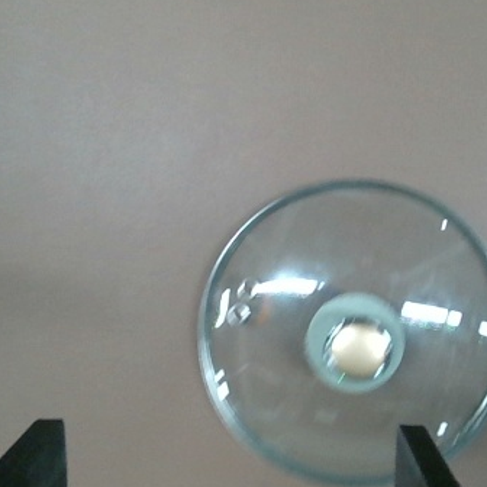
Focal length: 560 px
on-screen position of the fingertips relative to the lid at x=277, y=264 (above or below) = below
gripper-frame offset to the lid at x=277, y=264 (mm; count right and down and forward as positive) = 18, -20, 284
